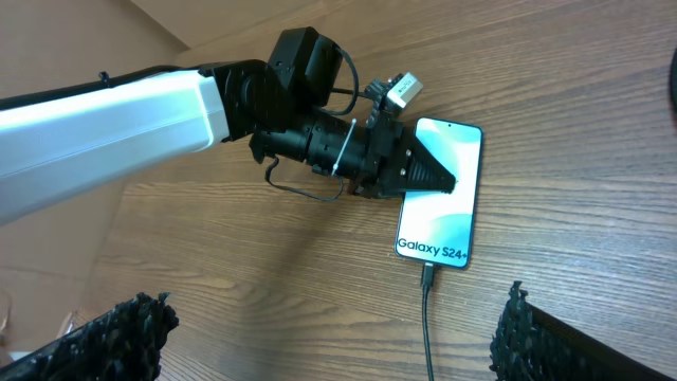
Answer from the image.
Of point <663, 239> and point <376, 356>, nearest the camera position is point <663, 239>.
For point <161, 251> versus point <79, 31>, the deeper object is point <79, 31>.
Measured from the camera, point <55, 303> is 28.4 in away.
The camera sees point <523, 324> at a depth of 3.3 in.
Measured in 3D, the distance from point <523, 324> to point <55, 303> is 36.5 in.
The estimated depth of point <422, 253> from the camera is 14.4 in.
